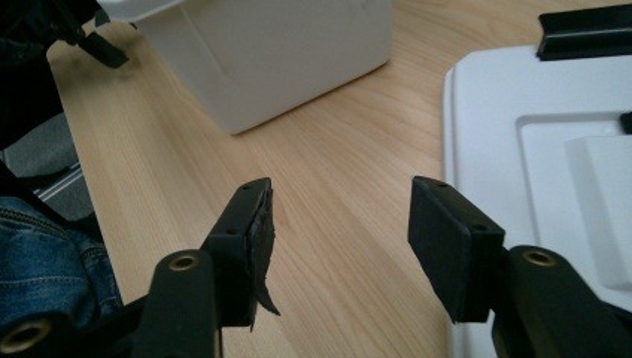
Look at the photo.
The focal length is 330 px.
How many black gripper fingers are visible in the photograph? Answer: Two fingers.
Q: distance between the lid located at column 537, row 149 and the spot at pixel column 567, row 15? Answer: 9.4 cm
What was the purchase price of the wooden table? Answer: The photograph cannot show that.
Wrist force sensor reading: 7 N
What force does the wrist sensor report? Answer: 7 N.
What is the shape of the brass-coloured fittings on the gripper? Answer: The brass-coloured fittings are round.
